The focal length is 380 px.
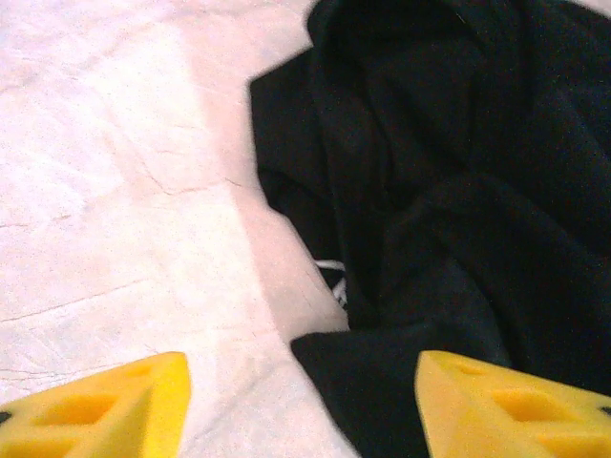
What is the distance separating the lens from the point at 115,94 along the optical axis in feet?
0.750

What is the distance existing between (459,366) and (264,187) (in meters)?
0.153

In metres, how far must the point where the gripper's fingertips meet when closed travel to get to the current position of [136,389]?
0.039

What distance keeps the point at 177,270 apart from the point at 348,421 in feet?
0.396

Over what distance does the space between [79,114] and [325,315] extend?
0.619 ft

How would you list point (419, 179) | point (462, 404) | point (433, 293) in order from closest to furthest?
point (462, 404), point (433, 293), point (419, 179)

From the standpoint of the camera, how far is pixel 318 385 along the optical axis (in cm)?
19.8

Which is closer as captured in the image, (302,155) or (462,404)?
(462,404)

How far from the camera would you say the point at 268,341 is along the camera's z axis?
8.07 inches

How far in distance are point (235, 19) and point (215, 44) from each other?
2.3 centimetres

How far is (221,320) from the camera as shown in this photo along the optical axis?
20.6 cm

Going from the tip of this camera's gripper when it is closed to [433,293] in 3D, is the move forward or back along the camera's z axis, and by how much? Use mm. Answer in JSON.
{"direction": "forward", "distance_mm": 81}

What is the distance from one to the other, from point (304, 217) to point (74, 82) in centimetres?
16.5

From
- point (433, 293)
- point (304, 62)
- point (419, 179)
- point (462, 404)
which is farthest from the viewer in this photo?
point (304, 62)

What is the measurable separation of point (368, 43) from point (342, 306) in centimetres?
14.3

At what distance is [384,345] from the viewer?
0.574ft

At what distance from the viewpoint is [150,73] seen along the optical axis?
0.764 ft

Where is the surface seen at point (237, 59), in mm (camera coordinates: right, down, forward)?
(-40, -110, 239)

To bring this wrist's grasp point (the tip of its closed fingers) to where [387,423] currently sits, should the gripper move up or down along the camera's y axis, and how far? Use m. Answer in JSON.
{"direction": "down", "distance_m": 0.055}

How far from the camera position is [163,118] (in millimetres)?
228

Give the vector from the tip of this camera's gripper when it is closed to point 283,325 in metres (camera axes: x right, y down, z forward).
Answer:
(-0.010, 0.018, 0.114)

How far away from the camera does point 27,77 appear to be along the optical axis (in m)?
0.227

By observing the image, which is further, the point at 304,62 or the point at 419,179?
the point at 304,62

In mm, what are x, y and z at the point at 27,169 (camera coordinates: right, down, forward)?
(-158, -35, 215)

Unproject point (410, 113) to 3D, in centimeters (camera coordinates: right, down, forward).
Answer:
(5.6, -6.0, 19.1)

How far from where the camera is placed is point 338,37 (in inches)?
7.76
